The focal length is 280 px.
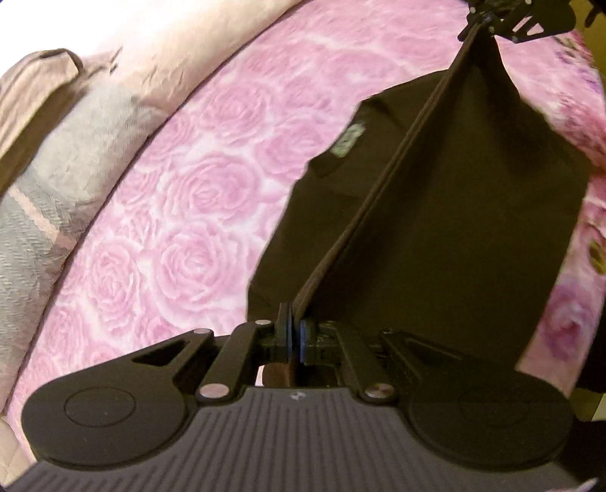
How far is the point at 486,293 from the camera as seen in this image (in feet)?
0.773

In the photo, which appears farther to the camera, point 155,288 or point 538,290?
point 155,288

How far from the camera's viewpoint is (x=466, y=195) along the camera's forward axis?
0.261m

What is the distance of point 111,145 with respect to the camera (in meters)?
0.366

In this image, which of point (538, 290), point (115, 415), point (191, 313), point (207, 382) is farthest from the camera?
point (191, 313)

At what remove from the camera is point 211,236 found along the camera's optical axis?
1.110ft

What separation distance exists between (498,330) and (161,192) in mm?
469

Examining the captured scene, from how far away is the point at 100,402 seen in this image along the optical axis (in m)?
0.048

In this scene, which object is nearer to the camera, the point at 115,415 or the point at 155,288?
the point at 115,415

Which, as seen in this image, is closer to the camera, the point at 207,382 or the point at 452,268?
the point at 207,382

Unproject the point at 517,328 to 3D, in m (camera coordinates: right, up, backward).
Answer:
(0.225, -0.083, -0.226)

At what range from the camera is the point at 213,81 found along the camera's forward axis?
1.424 ft

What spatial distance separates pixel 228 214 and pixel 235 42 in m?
0.359

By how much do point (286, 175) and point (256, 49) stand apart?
31.3 cm

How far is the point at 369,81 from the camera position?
348 millimetres

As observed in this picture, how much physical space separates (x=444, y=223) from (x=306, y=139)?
194 mm

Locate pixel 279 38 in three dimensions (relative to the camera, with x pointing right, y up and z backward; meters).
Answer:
(-0.045, 0.401, -0.429)

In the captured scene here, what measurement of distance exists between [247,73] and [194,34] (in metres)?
0.139

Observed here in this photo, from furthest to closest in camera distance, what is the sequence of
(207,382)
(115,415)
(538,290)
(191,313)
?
(191,313)
(538,290)
(207,382)
(115,415)

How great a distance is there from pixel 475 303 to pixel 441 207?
10.1 centimetres

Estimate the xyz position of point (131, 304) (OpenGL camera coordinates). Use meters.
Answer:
(-0.242, -0.079, -0.344)

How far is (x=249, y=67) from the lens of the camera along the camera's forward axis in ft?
1.378

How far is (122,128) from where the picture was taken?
1.203 feet
